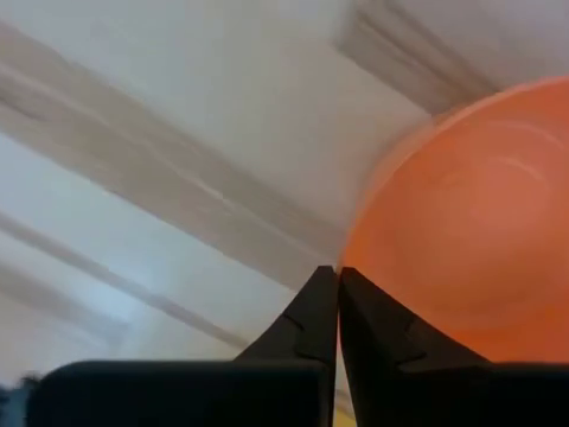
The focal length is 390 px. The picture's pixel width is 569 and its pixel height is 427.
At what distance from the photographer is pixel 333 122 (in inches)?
5.39

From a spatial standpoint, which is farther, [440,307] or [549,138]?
[440,307]

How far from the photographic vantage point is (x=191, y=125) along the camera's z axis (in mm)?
145

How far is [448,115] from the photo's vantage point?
0.130 m

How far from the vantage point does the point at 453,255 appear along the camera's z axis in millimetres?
145

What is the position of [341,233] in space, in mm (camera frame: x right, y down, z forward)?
(23, 8, 155)

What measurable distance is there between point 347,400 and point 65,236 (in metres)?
0.154

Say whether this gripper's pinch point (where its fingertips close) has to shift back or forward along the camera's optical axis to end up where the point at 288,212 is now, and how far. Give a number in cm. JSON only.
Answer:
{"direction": "forward", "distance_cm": 4.6}

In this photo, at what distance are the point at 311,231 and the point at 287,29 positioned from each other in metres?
0.075

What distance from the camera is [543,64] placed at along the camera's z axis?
11.9 cm

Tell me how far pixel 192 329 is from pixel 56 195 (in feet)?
0.278

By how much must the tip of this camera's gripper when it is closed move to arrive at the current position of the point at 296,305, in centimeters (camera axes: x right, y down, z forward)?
(-1.3, -0.1, -2.9)

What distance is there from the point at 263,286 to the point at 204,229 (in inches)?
1.42

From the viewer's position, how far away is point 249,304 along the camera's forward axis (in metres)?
0.177

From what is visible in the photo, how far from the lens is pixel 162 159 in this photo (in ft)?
0.501

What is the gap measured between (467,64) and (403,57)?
21mm

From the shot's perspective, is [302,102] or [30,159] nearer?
[302,102]

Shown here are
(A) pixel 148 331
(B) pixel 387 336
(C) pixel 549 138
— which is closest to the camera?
(B) pixel 387 336

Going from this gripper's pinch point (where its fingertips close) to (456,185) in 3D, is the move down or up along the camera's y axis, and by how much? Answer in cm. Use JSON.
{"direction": "up", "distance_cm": 3.0}

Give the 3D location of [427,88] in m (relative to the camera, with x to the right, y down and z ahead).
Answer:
(0.048, -0.042, 0.128)

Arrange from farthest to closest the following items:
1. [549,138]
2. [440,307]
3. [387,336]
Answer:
[440,307]
[549,138]
[387,336]

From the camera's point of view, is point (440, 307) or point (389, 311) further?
point (440, 307)

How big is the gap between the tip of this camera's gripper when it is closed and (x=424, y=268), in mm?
56

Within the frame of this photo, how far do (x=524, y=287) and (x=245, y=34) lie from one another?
0.139 meters

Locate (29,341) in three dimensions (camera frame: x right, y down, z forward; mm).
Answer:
(-135, 67, 208)

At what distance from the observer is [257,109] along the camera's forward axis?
0.456 ft

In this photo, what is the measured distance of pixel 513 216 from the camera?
0.138 metres
